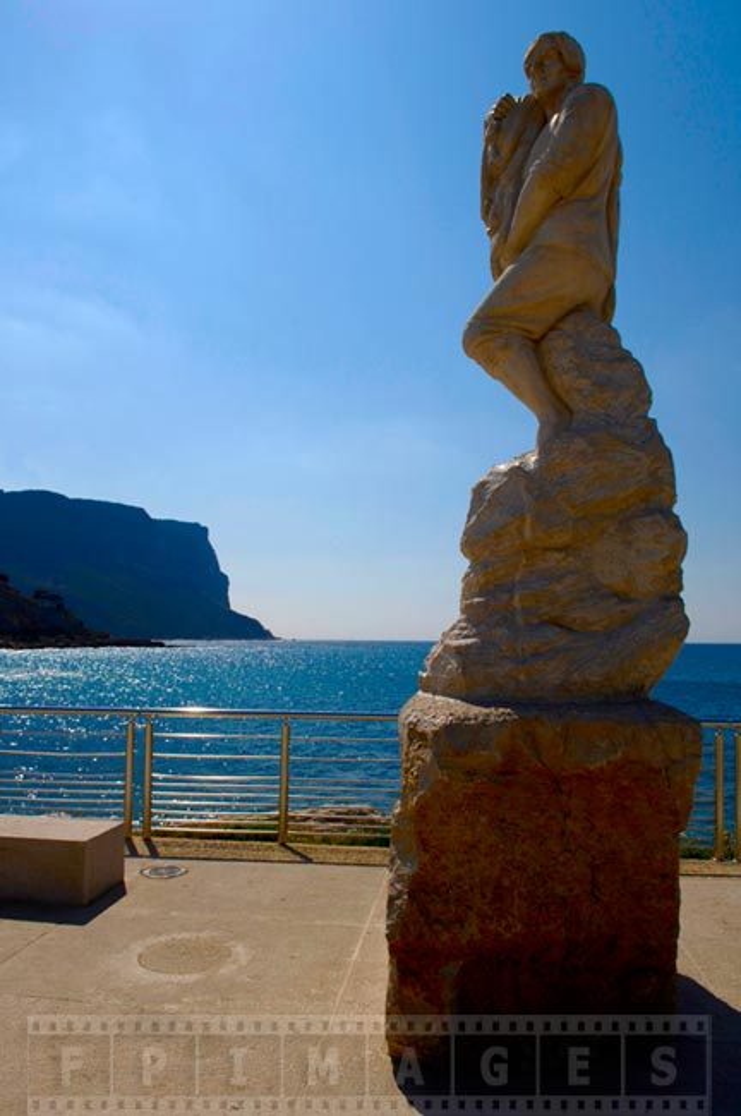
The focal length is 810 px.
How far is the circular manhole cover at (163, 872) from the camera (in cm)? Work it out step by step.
Opposite edges: (141, 871), (187, 871)
Real span ~ 33.5 cm
Span in pixels = 187 - 141 = 46 px
Distance from the camera = focal length * real span / span in pixels = 810 * 33.5 / 46 = 589.9 cm
